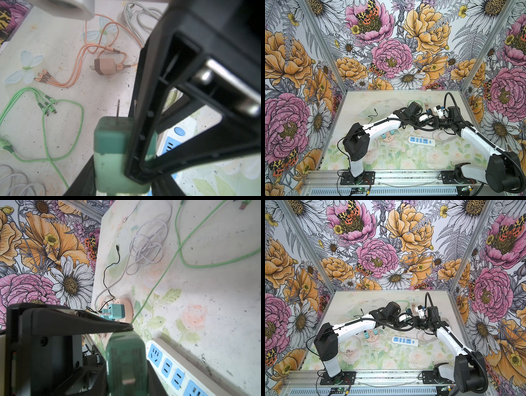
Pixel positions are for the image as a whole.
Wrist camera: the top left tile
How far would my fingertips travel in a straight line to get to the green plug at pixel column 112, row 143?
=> about 36 mm
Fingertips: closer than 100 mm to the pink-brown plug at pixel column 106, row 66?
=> nope
